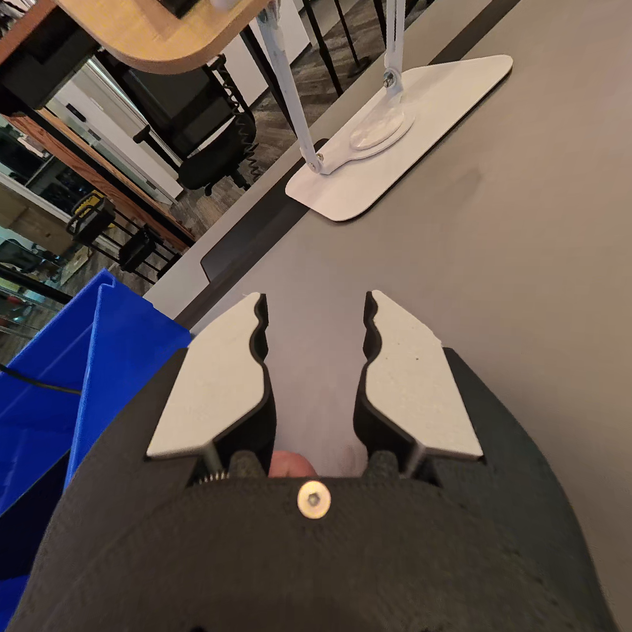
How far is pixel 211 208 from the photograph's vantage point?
2.642 metres

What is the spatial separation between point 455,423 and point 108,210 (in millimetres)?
2063

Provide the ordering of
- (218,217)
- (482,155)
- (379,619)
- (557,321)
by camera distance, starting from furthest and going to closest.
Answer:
1. (218,217)
2. (482,155)
3. (557,321)
4. (379,619)

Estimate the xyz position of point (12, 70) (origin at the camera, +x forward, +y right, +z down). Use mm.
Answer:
(898, -1027, -831)

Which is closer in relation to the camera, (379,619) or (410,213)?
(379,619)

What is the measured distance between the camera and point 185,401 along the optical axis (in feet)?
0.236

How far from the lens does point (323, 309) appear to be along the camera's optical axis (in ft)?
0.727

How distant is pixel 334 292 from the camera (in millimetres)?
225

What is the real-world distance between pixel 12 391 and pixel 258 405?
345 millimetres

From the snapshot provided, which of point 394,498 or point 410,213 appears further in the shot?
point 410,213

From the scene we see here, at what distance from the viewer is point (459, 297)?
16.8 cm

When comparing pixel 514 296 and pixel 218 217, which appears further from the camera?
pixel 218 217

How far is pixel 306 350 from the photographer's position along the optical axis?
8.26 inches

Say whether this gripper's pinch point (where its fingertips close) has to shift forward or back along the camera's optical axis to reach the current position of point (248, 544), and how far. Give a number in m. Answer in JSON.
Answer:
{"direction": "back", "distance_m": 0.099}

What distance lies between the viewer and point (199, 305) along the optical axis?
33.0cm

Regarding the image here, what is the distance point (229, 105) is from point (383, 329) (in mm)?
2035

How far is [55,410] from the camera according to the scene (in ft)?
0.947

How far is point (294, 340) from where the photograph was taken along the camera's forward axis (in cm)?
22.1

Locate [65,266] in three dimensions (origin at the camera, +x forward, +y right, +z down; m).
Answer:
(4.865, -4.605, -0.903)

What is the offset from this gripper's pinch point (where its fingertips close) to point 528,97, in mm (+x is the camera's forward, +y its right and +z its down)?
(78, 176, -171)

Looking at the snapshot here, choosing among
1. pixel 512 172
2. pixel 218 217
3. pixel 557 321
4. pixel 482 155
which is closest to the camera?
pixel 557 321

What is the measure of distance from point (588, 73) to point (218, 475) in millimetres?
348

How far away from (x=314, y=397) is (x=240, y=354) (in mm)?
111

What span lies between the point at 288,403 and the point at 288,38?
505.7 cm

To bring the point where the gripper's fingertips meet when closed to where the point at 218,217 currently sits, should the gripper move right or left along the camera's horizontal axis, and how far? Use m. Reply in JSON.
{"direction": "left", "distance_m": 0.901}

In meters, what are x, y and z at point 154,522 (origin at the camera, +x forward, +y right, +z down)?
(0.046, -0.028, 0.036)

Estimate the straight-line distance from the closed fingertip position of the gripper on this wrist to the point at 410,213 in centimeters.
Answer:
13.7
